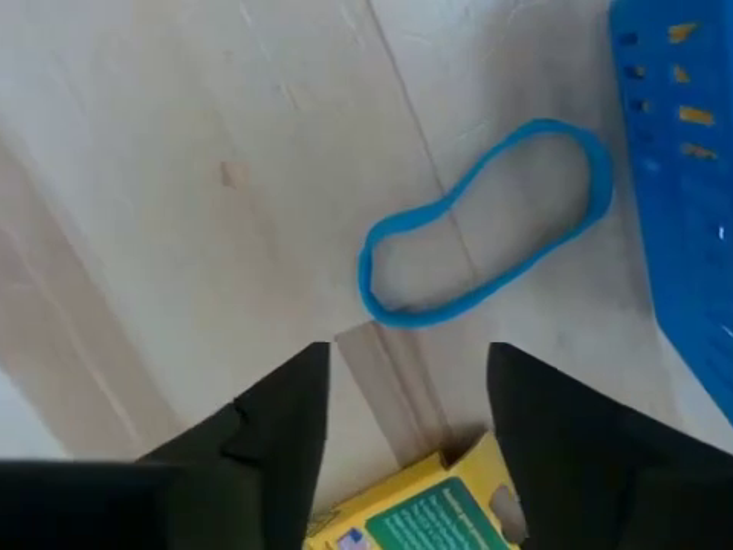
**So is the spot at [590, 420] further from the camera than 34 mm, would you say?**
yes

**How far do you reckon the yellow-and-green packet at [431, 504] is from the spot at [216, 142]? In millimeters, please.**
roughly 123 mm

**Checking: how far is the yellow-and-green packet at [431, 504] from my camera right now? In millimeters, please.**
It's about 154 mm away.

**From the camera, how far is the spot at [631, 110]? In millimeters, please.**
That's 118 mm.

**The spot at [529, 245] is how far from the camera? In millimeters, please.**
Roughly 137 mm.

**how far is it the spot at [590, 420] to the spot at [539, 408]
In millimeters, please.**
Roughly 12 mm in a straight line.

**what depth is the spot at [216, 142] at
In millimeters, please.**
Depth: 124 mm.

